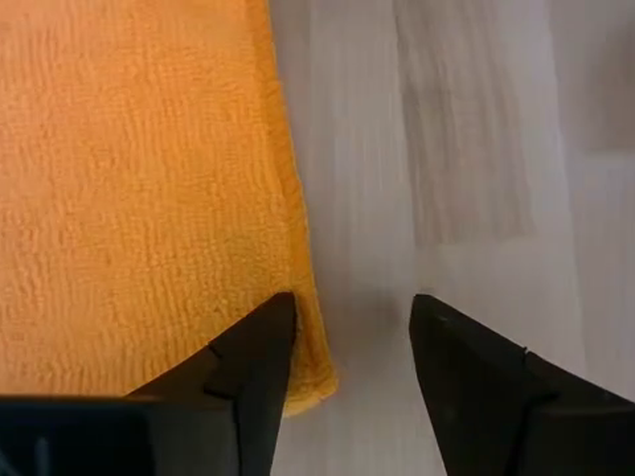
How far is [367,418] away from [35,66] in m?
0.123

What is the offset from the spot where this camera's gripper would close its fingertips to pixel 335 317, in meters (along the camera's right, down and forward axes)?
(-0.004, 0.001, 0.002)

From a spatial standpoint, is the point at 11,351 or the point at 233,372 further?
the point at 11,351

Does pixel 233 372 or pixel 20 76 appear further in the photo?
pixel 20 76

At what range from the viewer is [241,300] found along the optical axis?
4.25 inches

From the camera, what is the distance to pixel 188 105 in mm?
109

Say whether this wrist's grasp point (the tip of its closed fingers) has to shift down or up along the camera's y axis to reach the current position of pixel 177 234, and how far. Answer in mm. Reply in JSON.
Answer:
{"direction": "up", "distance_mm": 21}

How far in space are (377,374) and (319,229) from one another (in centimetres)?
4.1

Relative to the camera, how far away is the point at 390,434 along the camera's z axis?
0.366 feet

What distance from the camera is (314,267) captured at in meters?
0.112

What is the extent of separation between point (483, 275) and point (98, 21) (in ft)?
0.396

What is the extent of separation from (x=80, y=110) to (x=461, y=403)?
110 mm

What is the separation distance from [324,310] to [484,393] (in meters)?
0.050

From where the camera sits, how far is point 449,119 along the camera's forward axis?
0.119 metres

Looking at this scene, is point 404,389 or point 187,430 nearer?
point 187,430

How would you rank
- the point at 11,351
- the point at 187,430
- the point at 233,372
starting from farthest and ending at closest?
the point at 11,351 → the point at 233,372 → the point at 187,430

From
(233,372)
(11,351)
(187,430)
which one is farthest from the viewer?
(11,351)

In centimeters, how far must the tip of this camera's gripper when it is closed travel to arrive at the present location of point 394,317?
1.2

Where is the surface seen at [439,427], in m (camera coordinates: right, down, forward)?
(0.025, 0.040, 0.089)

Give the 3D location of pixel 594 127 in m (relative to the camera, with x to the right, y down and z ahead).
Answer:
(0.081, -0.032, 0.125)

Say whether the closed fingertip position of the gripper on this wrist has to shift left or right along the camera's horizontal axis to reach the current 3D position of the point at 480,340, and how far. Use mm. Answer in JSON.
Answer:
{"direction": "right", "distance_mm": 20}

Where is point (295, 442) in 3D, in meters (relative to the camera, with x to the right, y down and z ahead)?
(-0.006, 0.052, 0.108)

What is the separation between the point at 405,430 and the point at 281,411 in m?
0.045

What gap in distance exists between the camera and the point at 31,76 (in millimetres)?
105

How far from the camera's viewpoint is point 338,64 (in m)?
0.115

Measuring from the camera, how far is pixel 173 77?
10.9 centimetres

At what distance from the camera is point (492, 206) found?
0.390 ft
